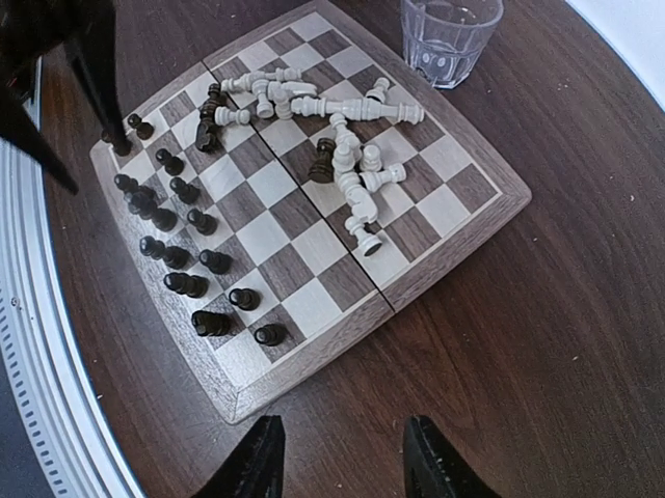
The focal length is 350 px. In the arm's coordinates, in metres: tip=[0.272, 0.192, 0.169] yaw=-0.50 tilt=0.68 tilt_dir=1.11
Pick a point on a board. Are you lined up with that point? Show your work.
Board: at (287, 241)
Spot straight below the gripper: (350, 378)
Gap right in the picture ≈ -0.043 m
Gap up in the picture ≈ 0.097 m
Picture right, in the arm's axes = (cos(yaw), sin(yaw)) = (cos(-0.50), sin(-0.50)) = (0.878, -0.479)
Picture up, in the arm's axes = (-sin(yaw), cos(yaw)) = (0.479, 0.878)
Move = gap right × picture right + gap up × picture up = -0.043 × (0.878, -0.479) + 0.097 × (0.479, 0.878) = (0.009, 0.106) m
New position = tip + move = (0.272, 0.192) + (0.009, 0.106) = (0.281, 0.298) m
Length of the move = √(0.009² + 0.106²) = 0.106 m
Lined up (within 0.02 m)? 0.106 ≥ 0.02, so no
